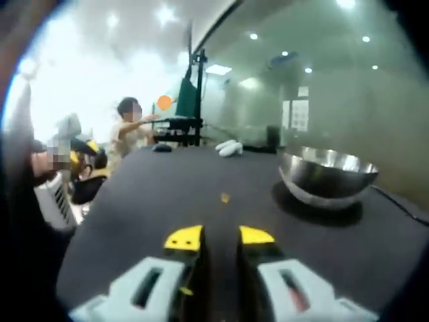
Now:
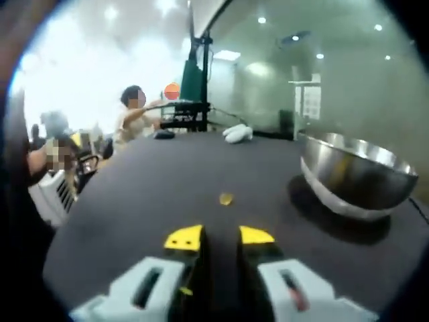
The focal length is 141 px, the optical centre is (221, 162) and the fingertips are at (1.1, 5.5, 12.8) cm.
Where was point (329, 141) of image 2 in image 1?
[301, 154]
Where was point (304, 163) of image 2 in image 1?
[281, 171]
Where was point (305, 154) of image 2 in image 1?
[282, 165]
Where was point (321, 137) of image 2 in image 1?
[296, 150]
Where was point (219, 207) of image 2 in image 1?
[216, 209]
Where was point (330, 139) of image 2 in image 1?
[302, 152]
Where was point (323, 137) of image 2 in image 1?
[298, 150]
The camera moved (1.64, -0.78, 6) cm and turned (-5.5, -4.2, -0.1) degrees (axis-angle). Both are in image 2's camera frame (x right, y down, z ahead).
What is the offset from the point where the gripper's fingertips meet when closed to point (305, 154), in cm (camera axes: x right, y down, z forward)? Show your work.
Same point in image 1: (282, 165)
Lens distortion: too large to triangulate
Estimated depth ~ 13.4 cm
Right of the camera ~ 9.2 cm
Down from the camera ~ -0.9 cm
From the fingertips = (right, down, depth) - fingertips = (9.2, -0.9, 13.4) - (1.1, 5.5, 12.8) = (8.1, -6.4, 0.6) cm
Between the fingers? no
